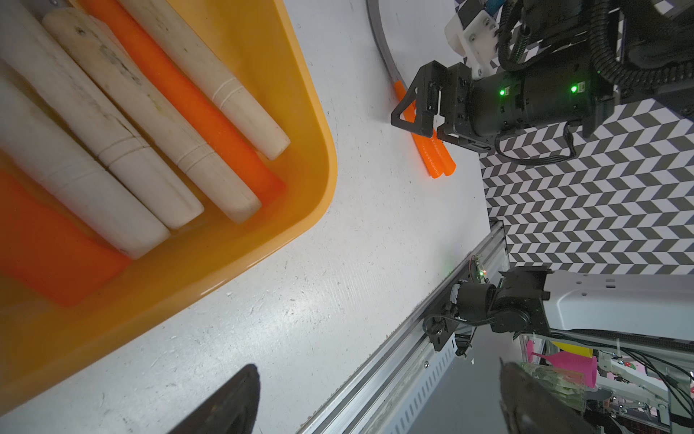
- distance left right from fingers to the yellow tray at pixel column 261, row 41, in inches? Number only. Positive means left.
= 2.6
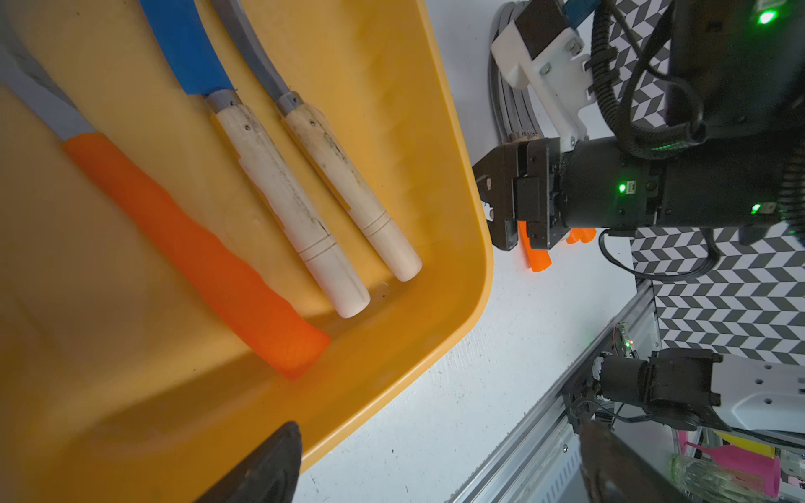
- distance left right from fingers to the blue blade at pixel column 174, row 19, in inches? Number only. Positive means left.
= 4.8
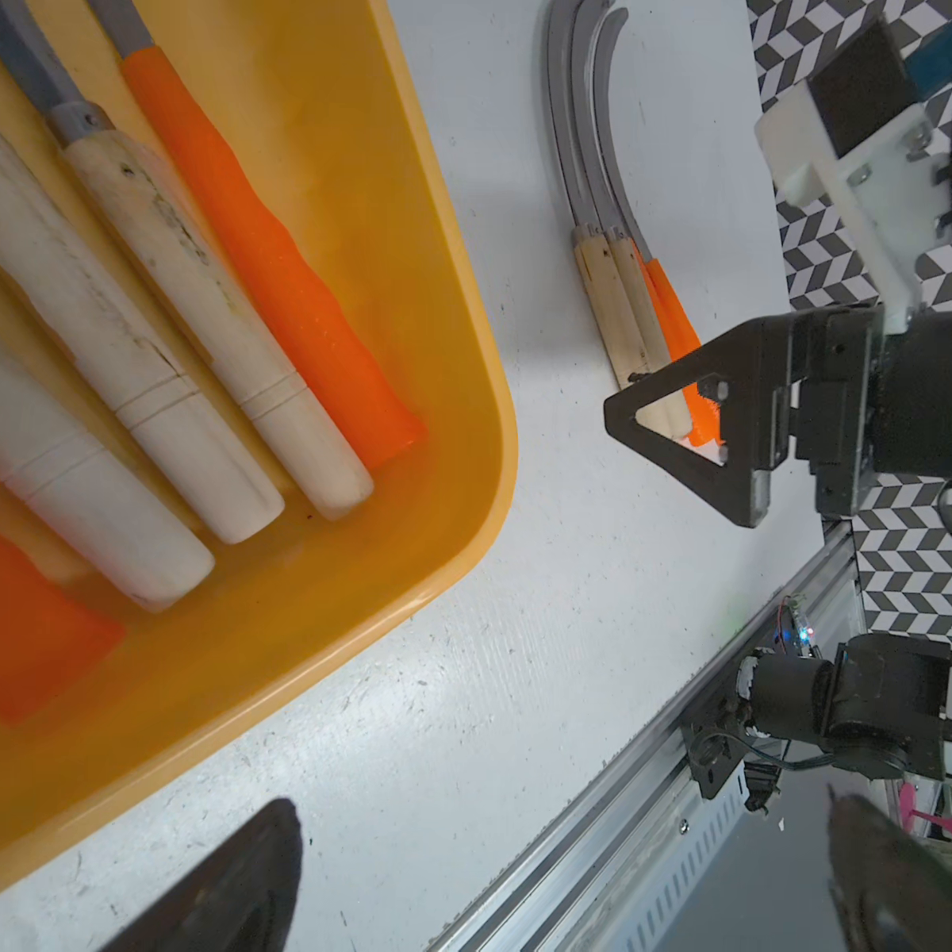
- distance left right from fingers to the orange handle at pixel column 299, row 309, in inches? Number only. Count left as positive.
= 3.1
